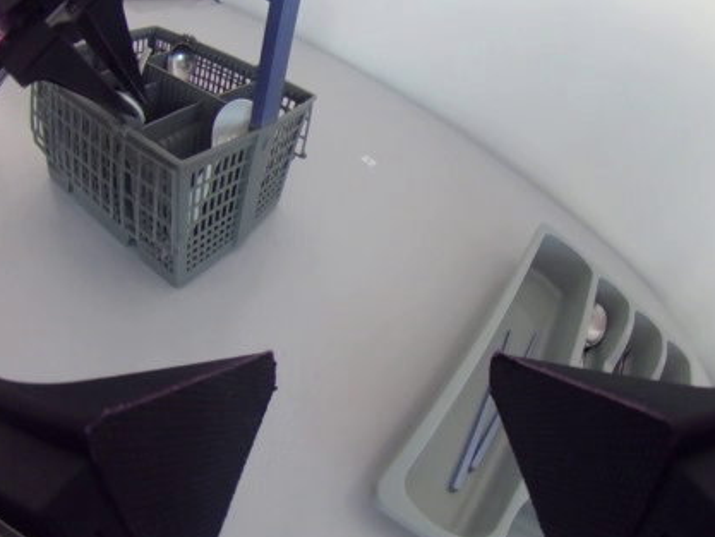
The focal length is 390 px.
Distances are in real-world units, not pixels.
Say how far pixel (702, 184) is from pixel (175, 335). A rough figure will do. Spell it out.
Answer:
Seven hundred forty-seven millimetres.
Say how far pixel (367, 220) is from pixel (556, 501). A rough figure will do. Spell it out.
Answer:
Three hundred fifty-three millimetres.
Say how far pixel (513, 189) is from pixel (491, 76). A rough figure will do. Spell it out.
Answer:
Two hundred eight millimetres.
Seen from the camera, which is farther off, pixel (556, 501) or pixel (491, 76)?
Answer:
Pixel (491, 76).
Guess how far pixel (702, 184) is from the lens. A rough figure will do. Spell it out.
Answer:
Four hundred forty-eight millimetres.
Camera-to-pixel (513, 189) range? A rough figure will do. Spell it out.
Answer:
Five hundred seventy-six millimetres.
